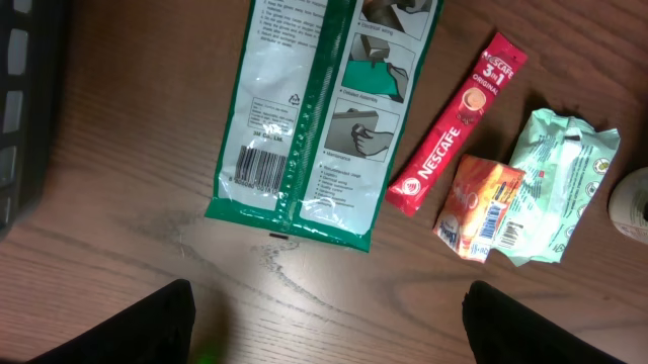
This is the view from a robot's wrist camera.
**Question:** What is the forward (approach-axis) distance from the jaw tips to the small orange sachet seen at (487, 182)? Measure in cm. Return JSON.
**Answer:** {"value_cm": 13.8}

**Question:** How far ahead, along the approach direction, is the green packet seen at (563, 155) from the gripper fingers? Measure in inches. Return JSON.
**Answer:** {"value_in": 6.8}

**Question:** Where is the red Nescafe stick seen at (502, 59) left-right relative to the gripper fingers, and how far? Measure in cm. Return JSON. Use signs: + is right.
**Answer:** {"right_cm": 13.6}

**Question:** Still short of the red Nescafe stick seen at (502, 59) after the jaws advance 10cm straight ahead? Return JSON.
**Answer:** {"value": true}

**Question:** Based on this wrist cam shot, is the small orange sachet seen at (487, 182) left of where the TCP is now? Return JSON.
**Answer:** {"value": false}

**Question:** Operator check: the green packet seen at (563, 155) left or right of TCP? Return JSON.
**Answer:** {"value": "right"}

